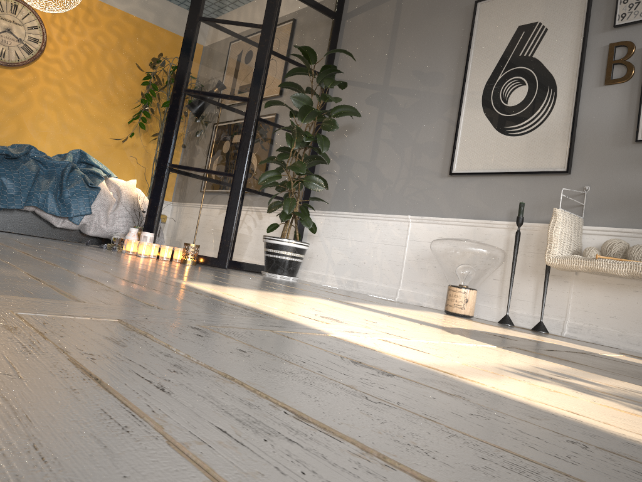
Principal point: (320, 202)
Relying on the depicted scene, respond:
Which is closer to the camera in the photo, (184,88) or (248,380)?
(248,380)

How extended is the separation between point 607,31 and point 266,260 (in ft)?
8.65

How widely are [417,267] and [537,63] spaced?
1.50m

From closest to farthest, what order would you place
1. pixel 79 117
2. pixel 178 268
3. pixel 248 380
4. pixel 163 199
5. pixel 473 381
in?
pixel 248 380
pixel 473 381
pixel 178 268
pixel 163 199
pixel 79 117

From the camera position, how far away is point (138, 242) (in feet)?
12.1

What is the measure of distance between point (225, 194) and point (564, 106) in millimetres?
2239

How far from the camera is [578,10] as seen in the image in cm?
324

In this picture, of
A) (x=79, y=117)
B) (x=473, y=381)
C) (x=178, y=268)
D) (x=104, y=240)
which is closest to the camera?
(x=473, y=381)

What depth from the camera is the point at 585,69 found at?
317 cm

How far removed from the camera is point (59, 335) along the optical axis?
0.73 m

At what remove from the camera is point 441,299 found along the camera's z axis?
3567mm

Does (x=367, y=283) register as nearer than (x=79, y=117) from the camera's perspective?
Yes

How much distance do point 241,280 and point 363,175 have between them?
1.77 meters

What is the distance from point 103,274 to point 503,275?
2351 mm

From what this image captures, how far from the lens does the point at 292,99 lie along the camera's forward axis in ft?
12.6

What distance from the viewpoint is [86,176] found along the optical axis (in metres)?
4.17

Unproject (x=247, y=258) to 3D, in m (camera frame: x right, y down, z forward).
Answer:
(-0.59, 0.45, 4.44)

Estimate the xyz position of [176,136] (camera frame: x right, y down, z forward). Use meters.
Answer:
(-1.03, -0.48, 3.97)

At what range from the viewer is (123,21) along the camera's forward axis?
6402mm

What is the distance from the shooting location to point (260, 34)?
4001 mm

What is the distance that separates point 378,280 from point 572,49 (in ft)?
6.42

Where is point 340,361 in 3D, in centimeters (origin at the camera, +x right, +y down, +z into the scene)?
(3, 26, 91)

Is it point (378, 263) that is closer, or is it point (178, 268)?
point (178, 268)
